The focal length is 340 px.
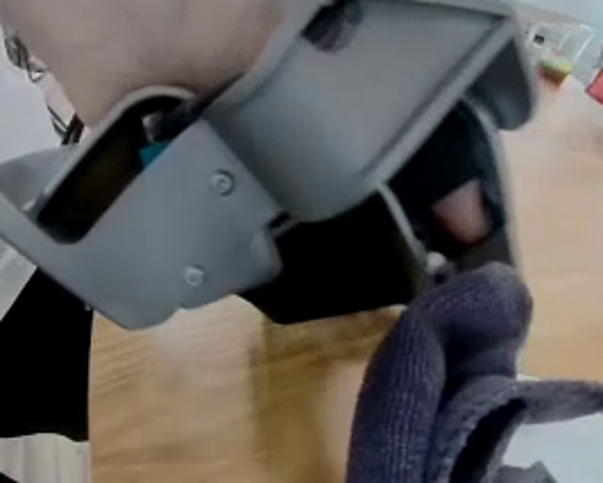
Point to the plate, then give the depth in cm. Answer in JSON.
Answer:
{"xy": [595, 461], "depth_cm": 9.9}

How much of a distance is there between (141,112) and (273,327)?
4.16 inches

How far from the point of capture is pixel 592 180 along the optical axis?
29.0 centimetres

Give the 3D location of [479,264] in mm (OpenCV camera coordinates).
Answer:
(58, 6, 103)

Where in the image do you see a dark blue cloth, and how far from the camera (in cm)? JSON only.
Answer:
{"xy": [434, 468], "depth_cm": 5.0}

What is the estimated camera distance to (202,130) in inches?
3.51

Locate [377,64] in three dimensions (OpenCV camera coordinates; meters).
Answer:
(0.015, -0.039, 0.073)

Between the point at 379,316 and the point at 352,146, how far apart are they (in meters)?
0.113

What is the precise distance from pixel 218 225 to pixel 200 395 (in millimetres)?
85

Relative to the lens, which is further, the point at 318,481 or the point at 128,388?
the point at 128,388

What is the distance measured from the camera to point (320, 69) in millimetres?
72

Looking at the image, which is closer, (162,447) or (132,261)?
(132,261)

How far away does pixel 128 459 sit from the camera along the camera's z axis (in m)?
0.123

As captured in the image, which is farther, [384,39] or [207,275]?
[207,275]

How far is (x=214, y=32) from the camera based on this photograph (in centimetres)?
8.7

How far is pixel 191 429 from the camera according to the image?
0.132 metres

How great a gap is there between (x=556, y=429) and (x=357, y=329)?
0.363ft

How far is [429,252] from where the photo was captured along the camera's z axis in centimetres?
10.6

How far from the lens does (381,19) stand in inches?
2.78
